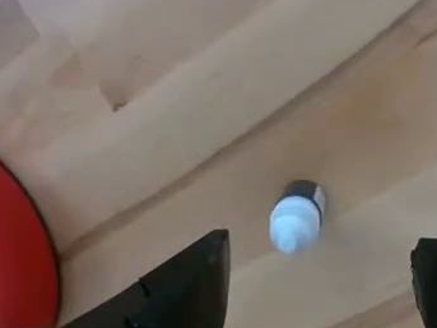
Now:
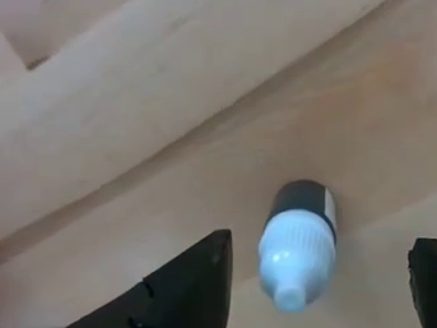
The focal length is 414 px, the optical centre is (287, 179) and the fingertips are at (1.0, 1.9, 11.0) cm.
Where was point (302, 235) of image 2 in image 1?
[297, 209]
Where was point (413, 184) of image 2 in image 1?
[382, 178]
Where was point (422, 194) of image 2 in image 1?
[389, 185]
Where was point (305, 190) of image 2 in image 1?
[300, 186]
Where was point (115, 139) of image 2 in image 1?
[170, 156]
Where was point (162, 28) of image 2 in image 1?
[205, 79]
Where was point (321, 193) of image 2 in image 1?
[313, 187]
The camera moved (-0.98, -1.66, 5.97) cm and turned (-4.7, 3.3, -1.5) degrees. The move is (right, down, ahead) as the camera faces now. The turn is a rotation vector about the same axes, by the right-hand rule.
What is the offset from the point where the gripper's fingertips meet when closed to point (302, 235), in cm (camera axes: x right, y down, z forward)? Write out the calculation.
Match in image 1: (297, 209)
Lens distortion: small
Without the rotation = (297, 209) rotated by (4.7, -3.3, 1.5) degrees = (273, 175)
Parallax in y = 175 - 235 = -60 px
Pixels from centre = 175 - 179 = -4 px
Depth = (focal length * move down - pixels from centre * move ahead) / parallax = (414 * (-1.66) - (-4) * 5.97) / (-60) = (-687.24 - (-23.88)) / (-60) = -663.36 / (-60) = 11.1 cm
Right of the camera = (x - centre x) * depth / focal length = (302 - 287) * 11.1 / 414 = 0.4 cm
Down from the camera = (y - centre y) * depth / focal length = (235 - 179) * 11.1 / 414 = 1.5 cm
Offset = (right, down, depth) - fingertips = (0.4, 1.5, 11.1) - (1.0, 1.9, 11.0) = (-0.6, -0.4, 0.1) cm
Between the fingers? yes
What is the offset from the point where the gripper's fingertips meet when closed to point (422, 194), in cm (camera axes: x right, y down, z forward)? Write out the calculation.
Match in image 1: (389, 185)
Lens distortion: small
Without the rotation = (389, 185) rotated by (4.7, -3.3, 1.5) degrees = (364, 153)
Parallax in x = 364 - 422 = -58 px
Pixels from centre = 364 - 287 = 77 px
Depth = (focal length * move right - pixels from centre * move ahead) / parallax = (414 * (-0.98) - 77 * 5.97) / (-58) = (-405.72 - 459.69) / (-58) = -865.41 / (-58) = 14.9 cm
Right of the camera = (x - centre x) * depth / focal length = (422 - 287) * 14.9 / 414 = 4.9 cm
Down from the camera = (y - centre y) * depth / focal length = (194 - 179) * 14.9 / 414 = 0.5 cm
Offset = (right, down, depth) - fingertips = (4.9, 0.5, 14.9) - (1.0, 1.9, 11.0) = (3.9, -1.4, 3.9) cm
Between the fingers? no
